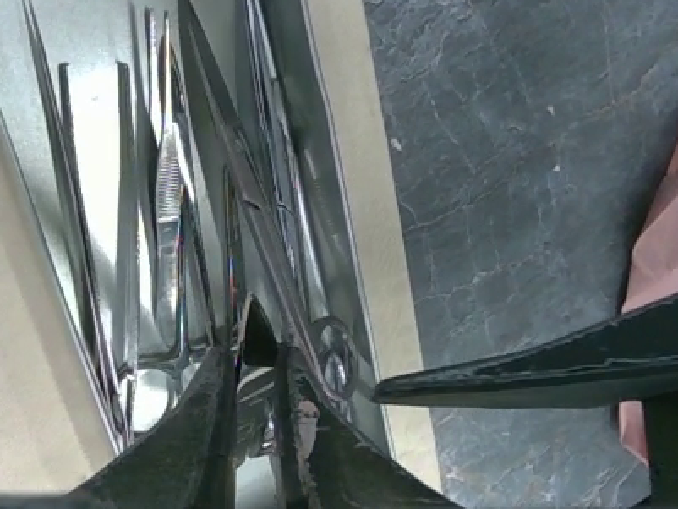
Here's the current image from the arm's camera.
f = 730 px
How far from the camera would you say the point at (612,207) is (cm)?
I'd say 32.7 cm.
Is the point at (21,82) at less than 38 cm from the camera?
Yep.
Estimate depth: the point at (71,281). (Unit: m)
Close to 0.209 m.
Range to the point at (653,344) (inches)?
Maybe 6.4 in.
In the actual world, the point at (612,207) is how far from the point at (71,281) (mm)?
Roughly 230 mm.
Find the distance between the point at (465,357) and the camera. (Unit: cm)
It's 30.4 cm away.
